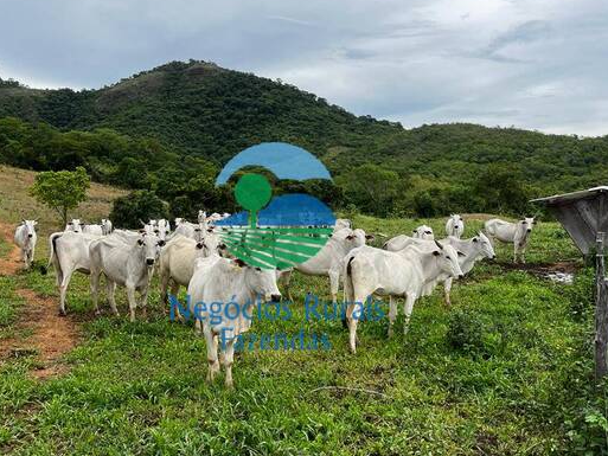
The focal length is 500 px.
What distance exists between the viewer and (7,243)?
24.8 m

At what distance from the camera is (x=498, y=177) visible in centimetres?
4365

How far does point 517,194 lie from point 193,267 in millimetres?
39345

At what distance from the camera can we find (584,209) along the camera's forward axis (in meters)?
5.55

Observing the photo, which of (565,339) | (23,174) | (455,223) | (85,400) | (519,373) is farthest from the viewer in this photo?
(23,174)

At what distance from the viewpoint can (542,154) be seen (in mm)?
68738

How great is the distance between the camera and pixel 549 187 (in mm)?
48302

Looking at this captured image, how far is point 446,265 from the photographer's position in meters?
10.2

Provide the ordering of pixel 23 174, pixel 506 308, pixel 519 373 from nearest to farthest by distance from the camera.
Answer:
1. pixel 519 373
2. pixel 506 308
3. pixel 23 174

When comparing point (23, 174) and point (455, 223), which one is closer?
point (455, 223)

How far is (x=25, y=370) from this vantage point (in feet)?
23.2

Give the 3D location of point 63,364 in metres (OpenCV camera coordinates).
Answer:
(-3.74, 2.12, 7.46)

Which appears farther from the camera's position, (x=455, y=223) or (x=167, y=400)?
(x=455, y=223)

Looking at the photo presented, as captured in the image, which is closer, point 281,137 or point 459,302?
point 459,302

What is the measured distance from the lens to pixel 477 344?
26.9ft

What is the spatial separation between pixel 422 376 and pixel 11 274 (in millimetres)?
14436

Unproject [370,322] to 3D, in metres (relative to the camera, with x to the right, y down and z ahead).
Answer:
(1.32, 1.89, 9.88)

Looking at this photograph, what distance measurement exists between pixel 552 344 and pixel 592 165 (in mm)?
61852

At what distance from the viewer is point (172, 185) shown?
4425cm

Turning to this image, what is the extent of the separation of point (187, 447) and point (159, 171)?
53787 mm

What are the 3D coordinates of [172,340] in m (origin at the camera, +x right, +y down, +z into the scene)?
(-2.30, 1.97, 8.49)

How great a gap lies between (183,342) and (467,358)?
4.67 meters

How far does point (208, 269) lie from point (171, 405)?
87.0 inches
